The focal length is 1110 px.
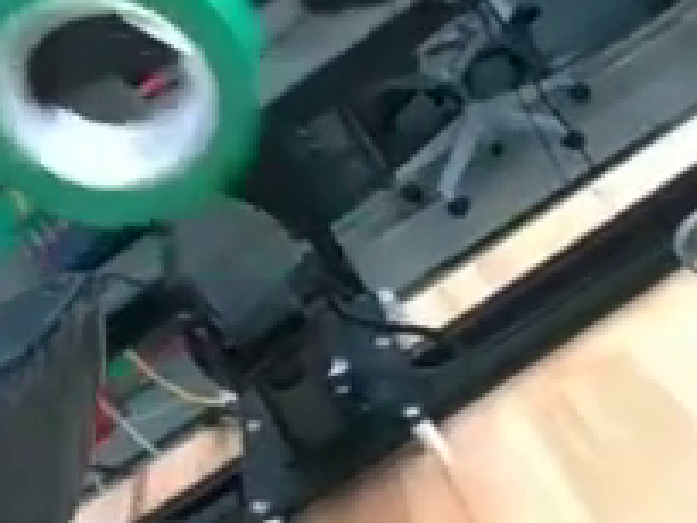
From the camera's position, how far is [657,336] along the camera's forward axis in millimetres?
638

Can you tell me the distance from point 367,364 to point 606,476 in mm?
206

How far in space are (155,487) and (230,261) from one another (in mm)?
260

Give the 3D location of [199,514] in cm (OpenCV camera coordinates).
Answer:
(-9.3, 15.8, 73.1)

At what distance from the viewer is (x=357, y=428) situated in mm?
696

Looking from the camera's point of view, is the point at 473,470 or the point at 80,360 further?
the point at 473,470

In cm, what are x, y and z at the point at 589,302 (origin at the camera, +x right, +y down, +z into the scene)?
(14.8, 2.4, 69.0)

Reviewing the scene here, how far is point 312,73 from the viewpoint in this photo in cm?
113.0

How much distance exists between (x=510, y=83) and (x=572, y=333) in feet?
10.06

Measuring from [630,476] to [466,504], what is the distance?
0.315 feet

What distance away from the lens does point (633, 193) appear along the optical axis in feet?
2.63

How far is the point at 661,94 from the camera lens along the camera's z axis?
3131mm

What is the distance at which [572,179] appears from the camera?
9.820 ft

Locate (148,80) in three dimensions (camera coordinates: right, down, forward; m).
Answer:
(-0.041, -0.038, 0.228)

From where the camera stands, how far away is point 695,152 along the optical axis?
79.3 centimetres

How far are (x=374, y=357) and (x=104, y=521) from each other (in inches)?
10.03

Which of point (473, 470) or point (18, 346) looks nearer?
point (18, 346)

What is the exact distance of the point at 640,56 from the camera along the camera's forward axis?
3452 mm

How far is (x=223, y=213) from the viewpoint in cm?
65.3
